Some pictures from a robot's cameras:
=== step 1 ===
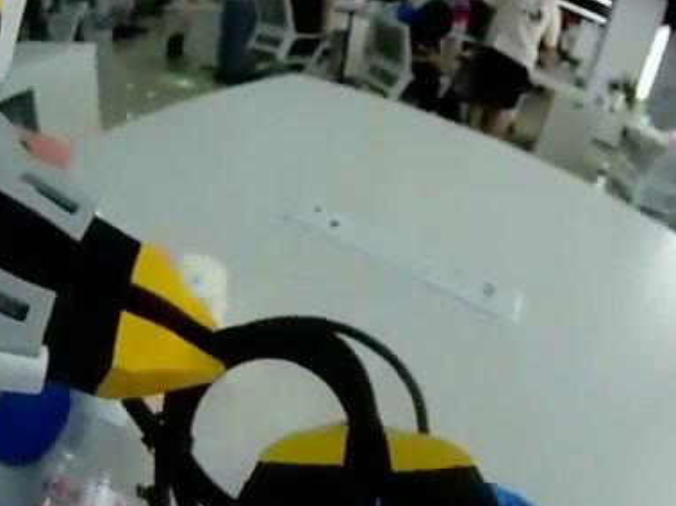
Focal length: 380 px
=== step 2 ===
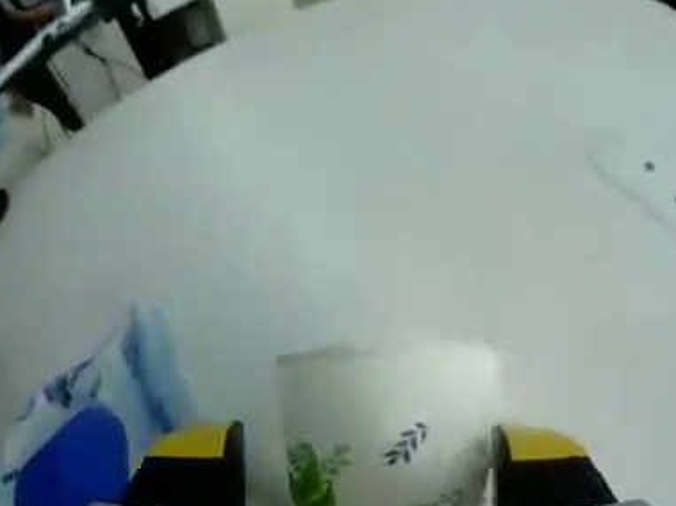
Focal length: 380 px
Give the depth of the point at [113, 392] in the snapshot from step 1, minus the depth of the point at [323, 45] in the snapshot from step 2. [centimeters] -26.3 centimetres.
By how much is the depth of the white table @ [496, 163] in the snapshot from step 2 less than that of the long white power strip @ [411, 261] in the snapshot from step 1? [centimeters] 21.6 centimetres.
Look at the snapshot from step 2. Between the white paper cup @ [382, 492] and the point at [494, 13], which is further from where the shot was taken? The point at [494, 13].
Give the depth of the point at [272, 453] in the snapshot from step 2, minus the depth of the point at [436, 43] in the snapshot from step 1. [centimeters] -203.8 centimetres.
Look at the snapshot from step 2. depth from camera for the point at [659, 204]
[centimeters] 16.8 centimetres.
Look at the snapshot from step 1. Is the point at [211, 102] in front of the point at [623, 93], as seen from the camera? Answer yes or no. Yes.
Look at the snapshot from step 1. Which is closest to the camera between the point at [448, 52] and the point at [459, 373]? The point at [459, 373].
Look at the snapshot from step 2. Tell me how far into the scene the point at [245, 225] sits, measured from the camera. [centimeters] 22.0 centimetres.
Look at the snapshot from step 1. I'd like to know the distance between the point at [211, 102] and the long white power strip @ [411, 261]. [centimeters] 60.3 centimetres.
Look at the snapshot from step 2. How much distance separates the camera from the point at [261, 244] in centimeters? 20.8 centimetres.
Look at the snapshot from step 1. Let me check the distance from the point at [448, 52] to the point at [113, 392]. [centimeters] 277.2 centimetres.
